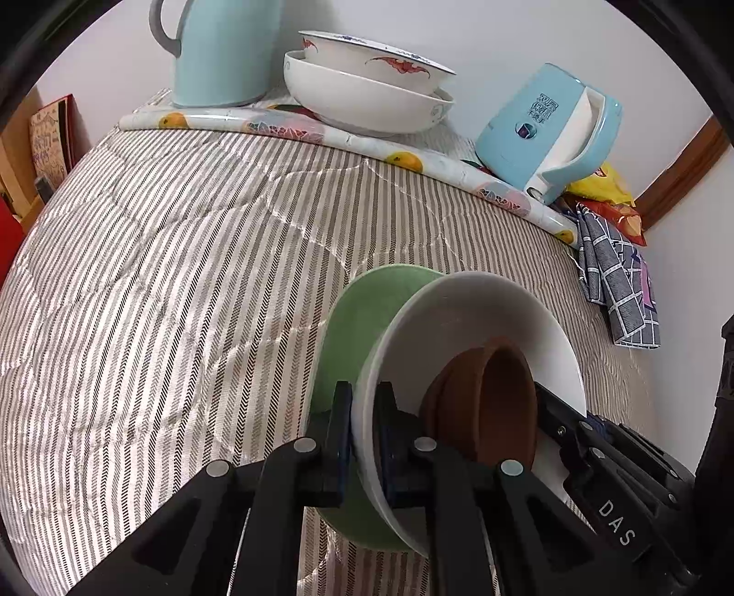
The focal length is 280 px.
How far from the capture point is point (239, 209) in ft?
0.589

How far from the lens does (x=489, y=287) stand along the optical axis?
0.386 feet

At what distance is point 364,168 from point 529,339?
8.03 inches

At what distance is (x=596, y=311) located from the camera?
28.3 centimetres

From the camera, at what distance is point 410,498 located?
63mm

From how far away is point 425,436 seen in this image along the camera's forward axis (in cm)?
8.2

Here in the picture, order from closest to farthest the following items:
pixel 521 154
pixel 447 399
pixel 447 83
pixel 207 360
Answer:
pixel 447 399
pixel 207 360
pixel 521 154
pixel 447 83

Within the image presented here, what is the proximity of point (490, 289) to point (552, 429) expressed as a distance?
77mm

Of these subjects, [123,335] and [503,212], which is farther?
[503,212]

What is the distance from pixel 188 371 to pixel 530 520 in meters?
0.159

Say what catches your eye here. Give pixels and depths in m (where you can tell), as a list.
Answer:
- green plate (363,321)
- white bowl (482,312): 0.127 m
- blue kettle (546,133): 0.227 m
- pale blue jug (225,51)
- brown bowl (496,394): 0.121 m
- fruit-print mat (321,133): 0.217 m

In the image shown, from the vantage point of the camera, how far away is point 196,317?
142 millimetres

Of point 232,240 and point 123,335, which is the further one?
point 232,240

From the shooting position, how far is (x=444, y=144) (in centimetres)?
31.8

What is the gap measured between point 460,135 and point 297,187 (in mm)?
319

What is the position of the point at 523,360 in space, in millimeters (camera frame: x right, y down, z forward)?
(75, 19, 115)

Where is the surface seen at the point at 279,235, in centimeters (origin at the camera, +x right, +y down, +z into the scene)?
(-5.6, -5.7, 18.0)

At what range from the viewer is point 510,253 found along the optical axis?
254 mm
